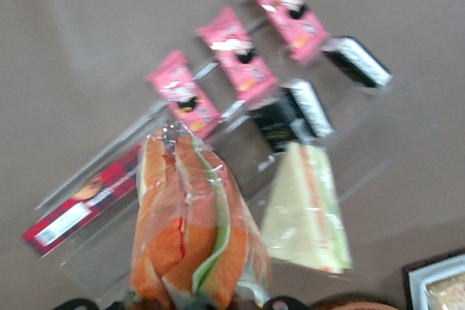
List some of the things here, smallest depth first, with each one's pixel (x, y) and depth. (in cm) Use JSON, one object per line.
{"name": "black snack package", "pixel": [347, 53], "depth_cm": 39.7}
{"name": "black snack package", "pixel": [297, 113], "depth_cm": 41.0}
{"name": "red snack box", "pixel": [116, 180], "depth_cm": 42.9}
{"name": "pink snack package", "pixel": [232, 46], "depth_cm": 45.6}
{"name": "pink snack package", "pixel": [174, 82], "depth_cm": 45.8}
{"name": "clear plastic tray", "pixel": [373, 127], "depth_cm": 57.1}

